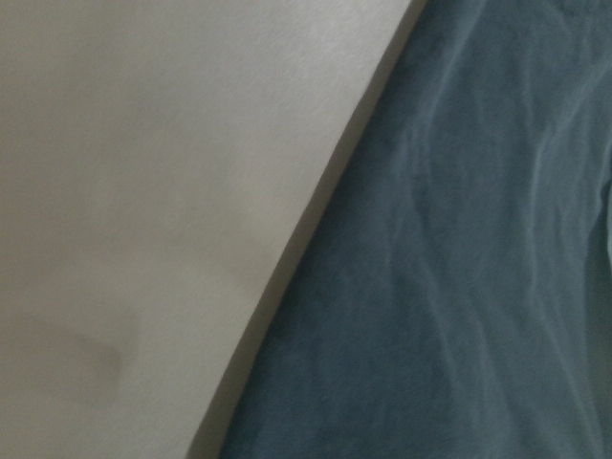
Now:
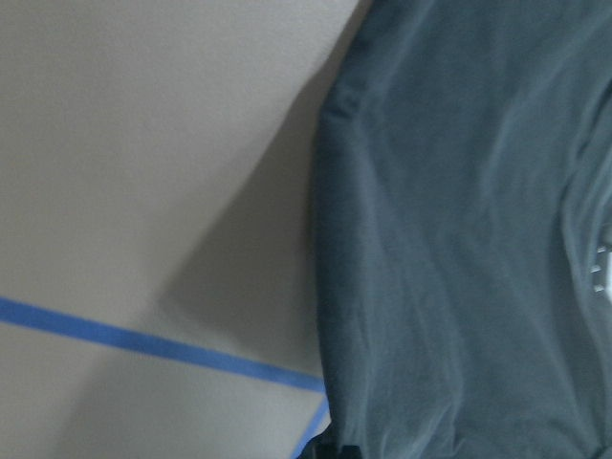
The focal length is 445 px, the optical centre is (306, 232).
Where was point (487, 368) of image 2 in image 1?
out of view
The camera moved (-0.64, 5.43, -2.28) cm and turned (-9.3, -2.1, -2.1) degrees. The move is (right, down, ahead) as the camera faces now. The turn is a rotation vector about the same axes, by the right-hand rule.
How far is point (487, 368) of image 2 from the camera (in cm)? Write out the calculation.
Match in image 1: out of view, so can't triangulate
Depth ≈ 32.1 cm
